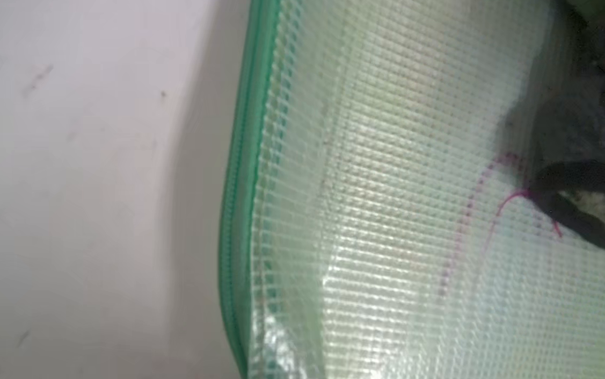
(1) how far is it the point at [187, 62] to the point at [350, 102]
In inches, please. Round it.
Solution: Roughly 2 inches in a straight line.
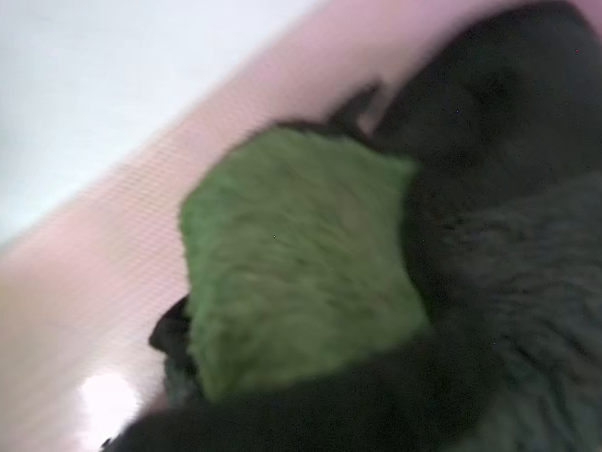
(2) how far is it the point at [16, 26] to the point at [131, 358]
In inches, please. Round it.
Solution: Roughly 6 inches in a straight line.
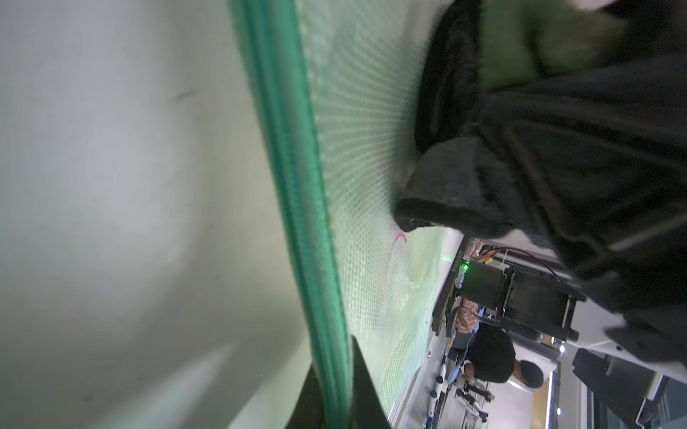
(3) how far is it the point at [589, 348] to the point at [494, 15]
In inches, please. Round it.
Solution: Roughly 16 inches in a straight line.
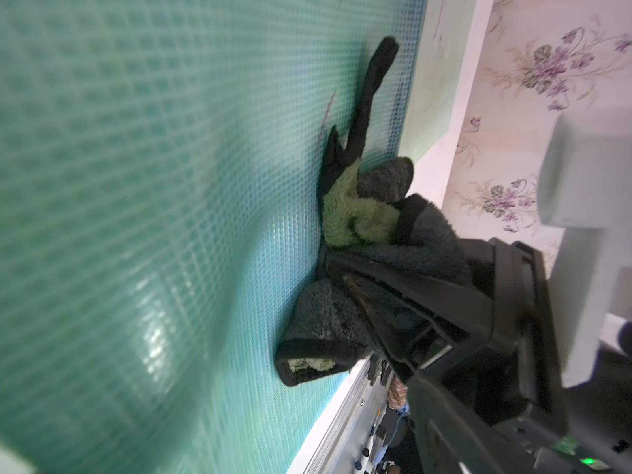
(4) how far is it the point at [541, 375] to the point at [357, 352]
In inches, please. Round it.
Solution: Roughly 3 inches in a straight line.
